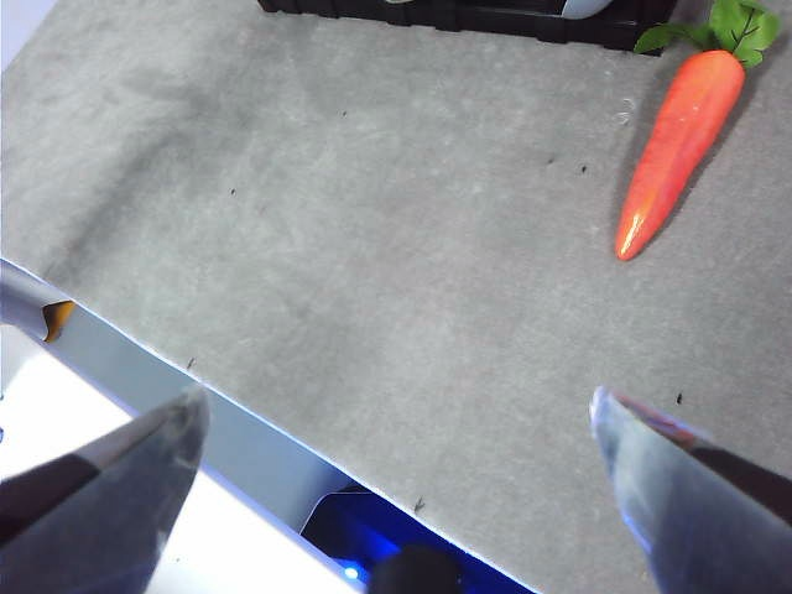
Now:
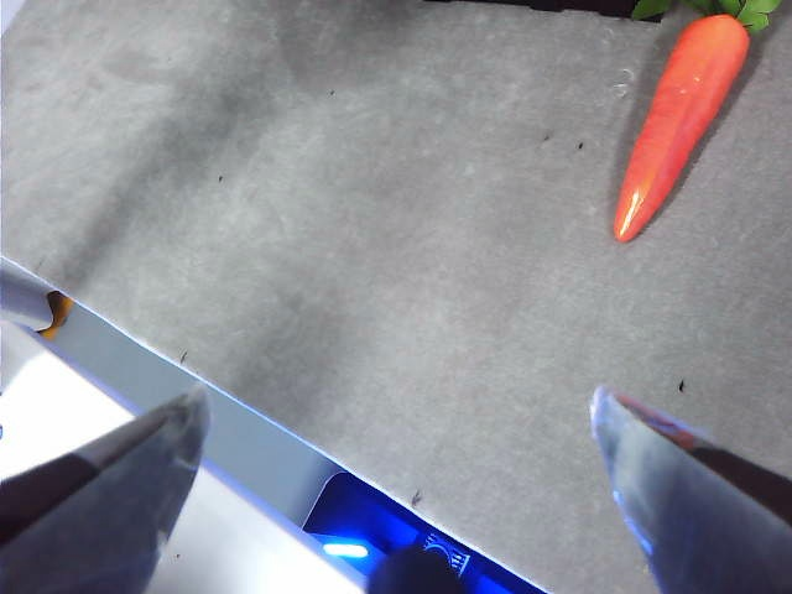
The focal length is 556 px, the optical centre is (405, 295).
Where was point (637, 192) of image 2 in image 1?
[638, 213]
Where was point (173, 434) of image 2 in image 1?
on the gripper
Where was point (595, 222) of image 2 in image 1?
[597, 241]
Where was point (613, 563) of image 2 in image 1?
[612, 570]
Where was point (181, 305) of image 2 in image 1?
[189, 312]
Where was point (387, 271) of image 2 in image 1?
[395, 284]
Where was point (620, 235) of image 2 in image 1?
[621, 254]
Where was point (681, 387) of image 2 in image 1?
[679, 400]
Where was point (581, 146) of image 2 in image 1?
[583, 169]
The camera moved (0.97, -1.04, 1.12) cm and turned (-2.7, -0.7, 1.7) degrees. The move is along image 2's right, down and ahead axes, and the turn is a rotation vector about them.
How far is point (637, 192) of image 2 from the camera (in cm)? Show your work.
Match in image 1: (638, 213)
Lens distortion: small
Corrected for the turn = (638, 213) rotated by (2.7, 0.7, -1.7) degrees = (645, 178)
Disparity in y = 178 - 192 = -14 px
Pixels from centre = 178 - 295 = -117 px
Depth = (focal length * move down - pixels from centre * move ahead) / disparity = (556 * (-1.04) - (-117) * 1.12) / (-14) = (-578.24 - (-131.04)) / (-14) = -447.2 / (-14) = 31.9 cm
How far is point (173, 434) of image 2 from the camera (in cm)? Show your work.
Match in image 1: it moves with the camera, so can't triangulate
Estimated depth ≈ 10.8 cm
